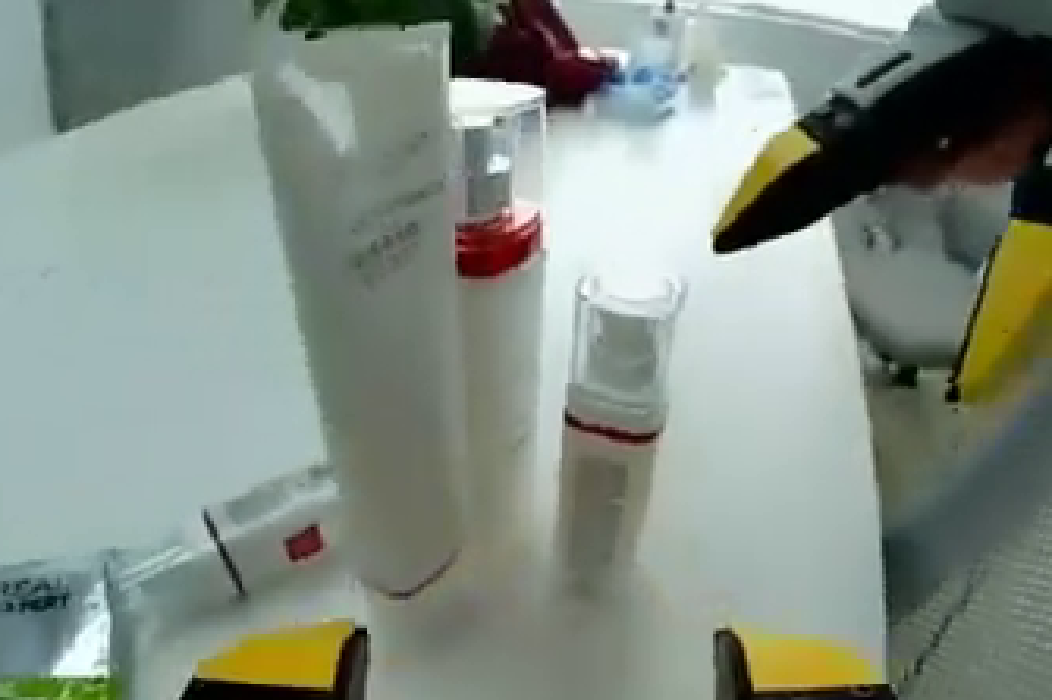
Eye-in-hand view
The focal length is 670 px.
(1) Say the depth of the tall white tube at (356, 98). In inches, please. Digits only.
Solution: 4.9
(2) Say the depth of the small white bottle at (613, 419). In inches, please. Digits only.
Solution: 7.2
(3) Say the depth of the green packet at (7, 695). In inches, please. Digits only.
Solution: 6.2
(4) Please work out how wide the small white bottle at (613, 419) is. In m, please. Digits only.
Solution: 0.026
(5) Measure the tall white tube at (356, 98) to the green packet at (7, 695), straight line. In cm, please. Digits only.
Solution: 23.4
